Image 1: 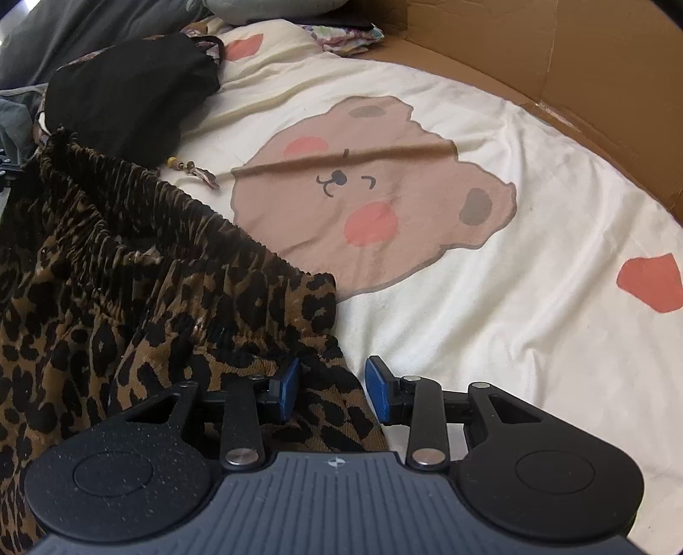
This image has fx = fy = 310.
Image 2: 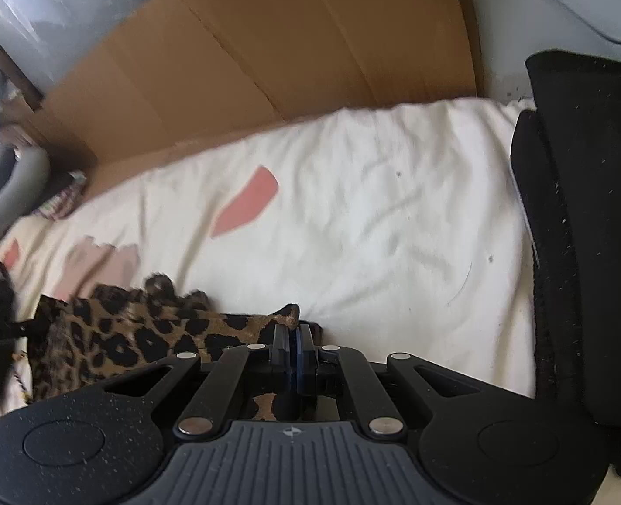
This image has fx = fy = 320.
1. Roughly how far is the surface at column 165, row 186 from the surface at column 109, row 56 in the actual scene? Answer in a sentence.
As the crow flies, the surface at column 165, row 186 to the surface at column 109, row 56 is 0.234 m.
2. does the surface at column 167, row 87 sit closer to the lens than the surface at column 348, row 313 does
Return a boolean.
false
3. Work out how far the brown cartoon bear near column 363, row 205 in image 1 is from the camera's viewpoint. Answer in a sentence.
The estimated depth of the brown cartoon bear near column 363, row 205 in image 1 from the camera is 0.214 m.
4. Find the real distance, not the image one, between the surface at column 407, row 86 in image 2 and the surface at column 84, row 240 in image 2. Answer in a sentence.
The surface at column 407, row 86 in image 2 and the surface at column 84, row 240 in image 2 are 0.476 m apart.
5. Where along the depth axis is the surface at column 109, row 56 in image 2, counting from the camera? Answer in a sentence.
The depth at the surface at column 109, row 56 in image 2 is 0.338 m.
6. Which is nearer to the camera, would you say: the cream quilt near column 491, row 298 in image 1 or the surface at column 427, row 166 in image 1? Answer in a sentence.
In the comparison between the cream quilt near column 491, row 298 in image 1 and the surface at column 427, row 166 in image 1, the closer to the camera is the cream quilt near column 491, row 298 in image 1.
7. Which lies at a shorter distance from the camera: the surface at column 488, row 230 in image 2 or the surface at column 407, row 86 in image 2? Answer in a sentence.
From the camera's viewpoint, the closer of the surface at column 488, row 230 in image 2 and the surface at column 407, row 86 in image 2 is the surface at column 488, row 230 in image 2.
